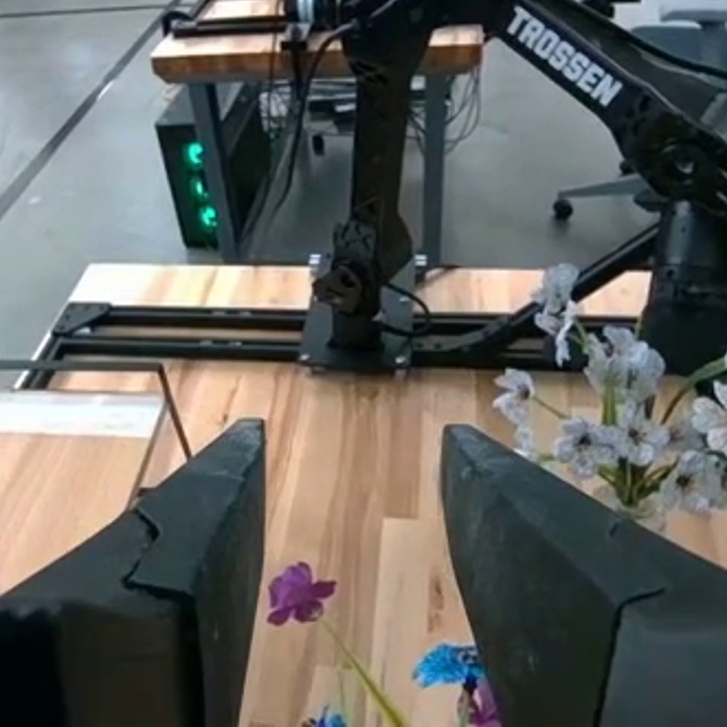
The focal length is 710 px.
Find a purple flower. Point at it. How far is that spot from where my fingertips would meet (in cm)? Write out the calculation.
Where the fingertips would meet: at (364, 461), depth ≈ 11.0 cm
Purple flower: at (297, 594), depth ≈ 35.3 cm
Ahead = object depth - fingertip depth = 35.3 - 11.0 = 24.3 cm
Right of the fingertips ≈ -1.1 cm
Down from the fingertips ≈ 10.9 cm
Total distance = √(ahead² + right² + down²) = √(24.3² + (-1.1)² + 10.9²) = 26.7 cm
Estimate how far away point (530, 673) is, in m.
0.076
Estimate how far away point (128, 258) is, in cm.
253.5
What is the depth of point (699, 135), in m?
0.452
